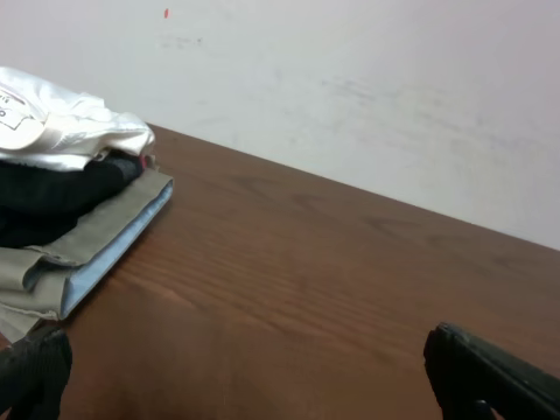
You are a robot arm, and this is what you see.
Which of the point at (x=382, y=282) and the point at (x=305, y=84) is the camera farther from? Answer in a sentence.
Of the pair the point at (x=382, y=282) and the point at (x=305, y=84), the one farther out is the point at (x=305, y=84).
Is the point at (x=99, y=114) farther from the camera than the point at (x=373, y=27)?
No.
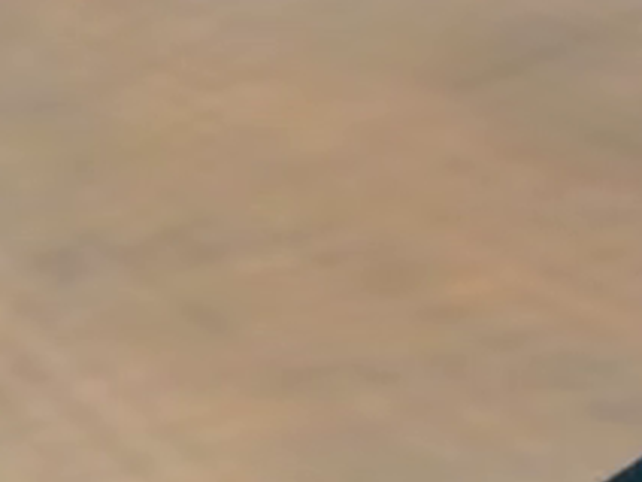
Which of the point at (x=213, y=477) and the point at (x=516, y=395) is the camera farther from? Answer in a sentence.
Of the pair the point at (x=213, y=477) and the point at (x=516, y=395), the one farther out is the point at (x=213, y=477).
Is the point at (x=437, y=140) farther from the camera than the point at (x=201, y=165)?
No.
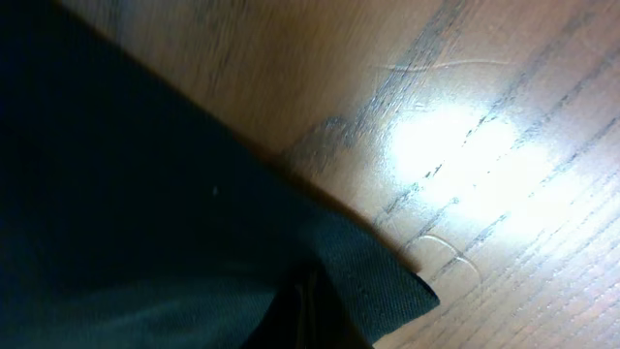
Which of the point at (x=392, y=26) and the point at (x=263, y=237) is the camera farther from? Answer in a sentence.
Of the pair the point at (x=392, y=26) and the point at (x=263, y=237), the one farther out is the point at (x=263, y=237).
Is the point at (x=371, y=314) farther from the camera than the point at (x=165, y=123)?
Yes.
